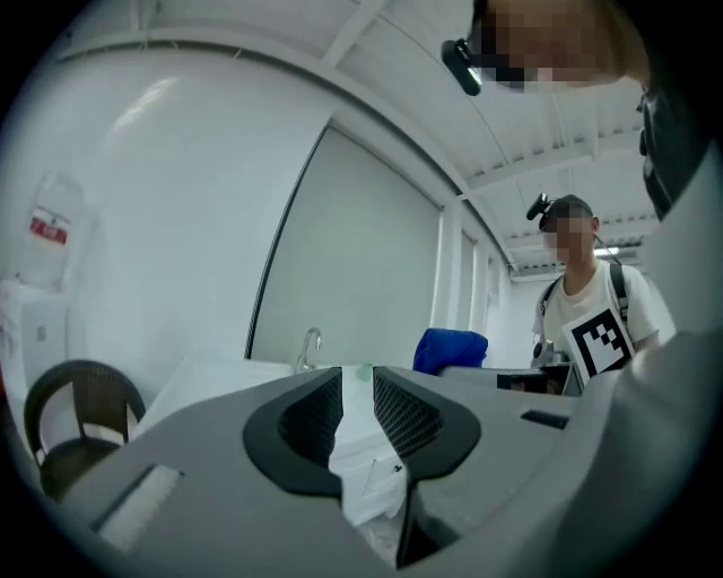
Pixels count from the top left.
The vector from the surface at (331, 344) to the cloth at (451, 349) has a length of 102.5 centimeters.
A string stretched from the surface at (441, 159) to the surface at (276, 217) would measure 164.5 centimeters.
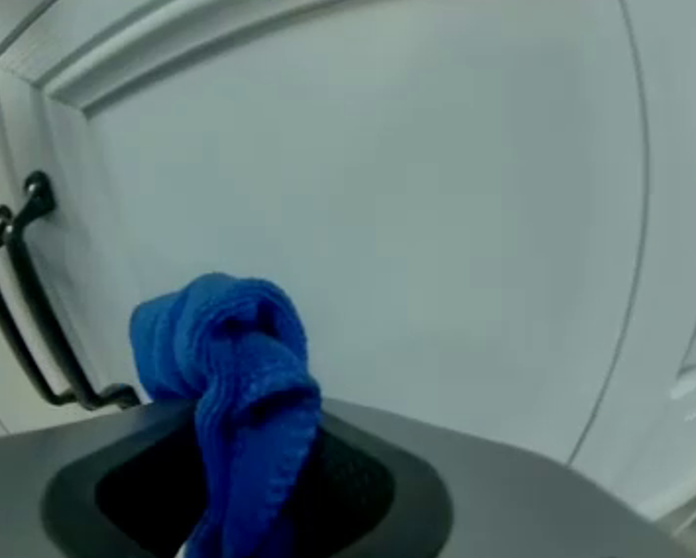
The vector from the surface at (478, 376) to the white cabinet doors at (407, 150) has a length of 9.1 centimeters.
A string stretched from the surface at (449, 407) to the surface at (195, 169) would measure 13.8 centimeters.
